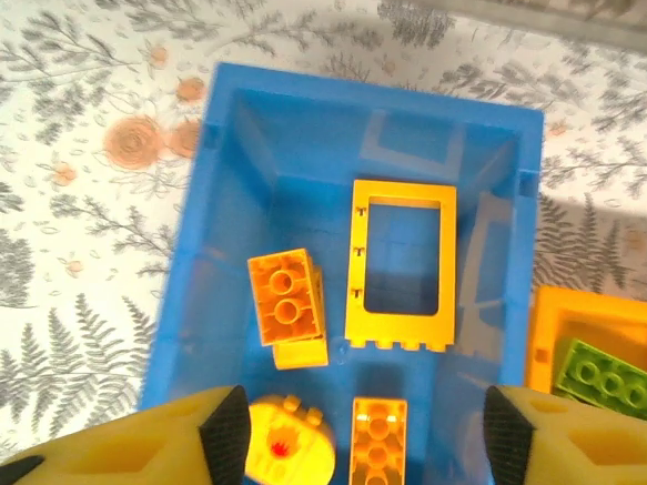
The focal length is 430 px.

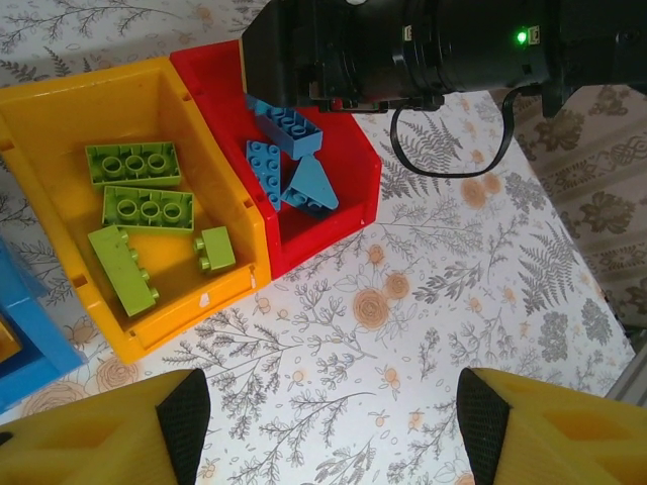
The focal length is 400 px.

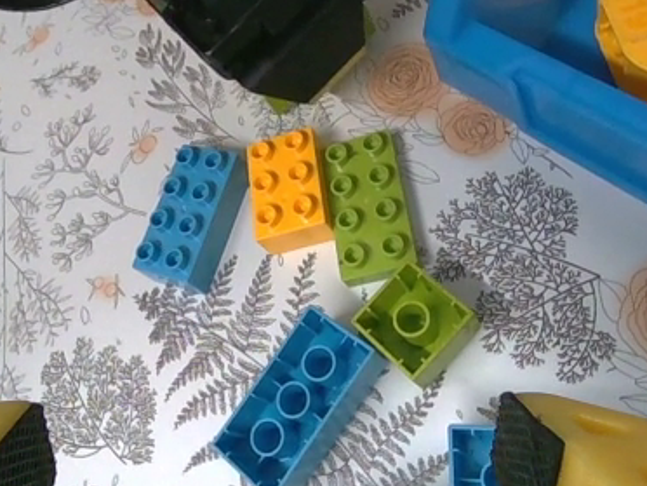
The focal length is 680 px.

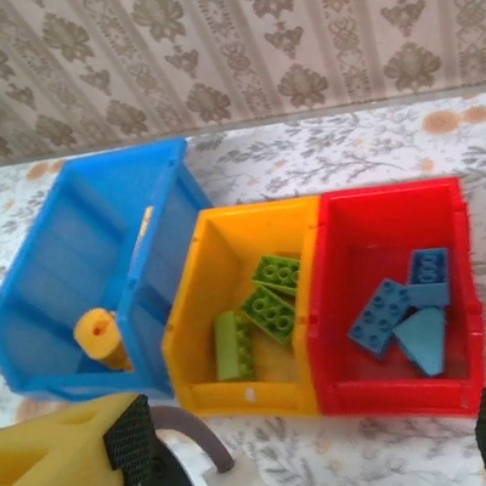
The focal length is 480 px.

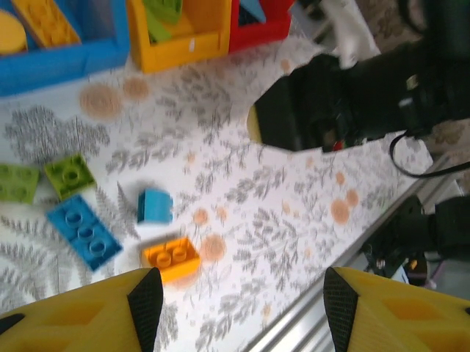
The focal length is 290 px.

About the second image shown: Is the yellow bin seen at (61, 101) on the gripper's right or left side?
Left.
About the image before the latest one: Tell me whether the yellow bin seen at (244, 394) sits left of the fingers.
Yes
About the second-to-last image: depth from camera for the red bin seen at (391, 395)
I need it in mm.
The depth is 338 millimeters.
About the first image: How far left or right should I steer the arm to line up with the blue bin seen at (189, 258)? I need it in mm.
I'd say 73 millimeters to the left.
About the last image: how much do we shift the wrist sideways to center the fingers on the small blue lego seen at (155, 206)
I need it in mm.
About 81 millimeters to the left.
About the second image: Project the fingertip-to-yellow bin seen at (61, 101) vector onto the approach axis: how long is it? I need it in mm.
Around 195 millimeters to go.
